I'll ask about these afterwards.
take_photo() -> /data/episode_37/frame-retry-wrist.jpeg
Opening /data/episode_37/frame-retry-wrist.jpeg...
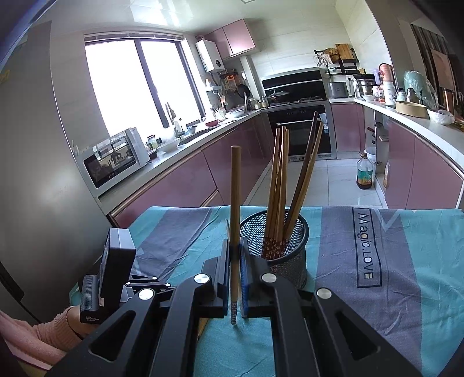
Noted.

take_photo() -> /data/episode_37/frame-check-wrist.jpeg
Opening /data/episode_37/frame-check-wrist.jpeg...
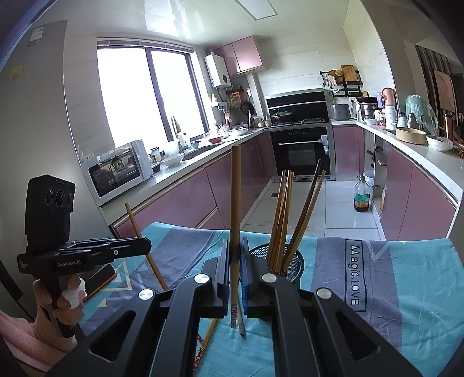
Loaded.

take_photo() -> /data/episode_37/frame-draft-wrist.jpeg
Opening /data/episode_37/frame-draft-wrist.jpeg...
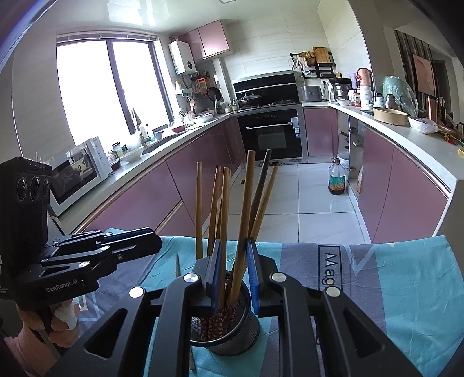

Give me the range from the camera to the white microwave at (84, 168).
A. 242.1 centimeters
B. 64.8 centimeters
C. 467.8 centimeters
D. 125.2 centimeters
B. 64.8 centimeters
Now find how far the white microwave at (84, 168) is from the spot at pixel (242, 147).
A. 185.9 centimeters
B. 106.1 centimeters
A. 185.9 centimeters
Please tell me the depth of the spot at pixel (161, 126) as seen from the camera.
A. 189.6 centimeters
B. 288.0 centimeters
A. 189.6 centimeters
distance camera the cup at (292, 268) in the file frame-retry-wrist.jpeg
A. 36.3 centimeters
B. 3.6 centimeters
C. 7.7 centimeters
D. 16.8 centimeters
D. 16.8 centimeters
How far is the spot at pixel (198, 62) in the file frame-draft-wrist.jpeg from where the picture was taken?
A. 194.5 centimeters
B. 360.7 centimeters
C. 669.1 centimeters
A. 194.5 centimeters
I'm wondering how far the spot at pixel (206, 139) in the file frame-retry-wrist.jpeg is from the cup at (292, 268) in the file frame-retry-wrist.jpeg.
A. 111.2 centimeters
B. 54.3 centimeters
A. 111.2 centimeters
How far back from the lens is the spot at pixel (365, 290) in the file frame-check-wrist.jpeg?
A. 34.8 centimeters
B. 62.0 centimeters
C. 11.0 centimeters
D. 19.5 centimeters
D. 19.5 centimeters
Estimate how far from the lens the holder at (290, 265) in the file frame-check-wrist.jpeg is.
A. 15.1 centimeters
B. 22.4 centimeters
B. 22.4 centimeters
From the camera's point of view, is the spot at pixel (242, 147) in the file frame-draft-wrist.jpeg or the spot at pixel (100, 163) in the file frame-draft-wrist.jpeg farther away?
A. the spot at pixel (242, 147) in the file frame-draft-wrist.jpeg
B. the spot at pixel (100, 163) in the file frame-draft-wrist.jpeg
A. the spot at pixel (242, 147) in the file frame-draft-wrist.jpeg
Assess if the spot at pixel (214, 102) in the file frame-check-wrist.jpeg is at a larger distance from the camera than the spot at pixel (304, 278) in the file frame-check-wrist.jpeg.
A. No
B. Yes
B. Yes
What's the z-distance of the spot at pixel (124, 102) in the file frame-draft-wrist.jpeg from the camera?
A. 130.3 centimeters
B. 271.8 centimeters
A. 130.3 centimeters
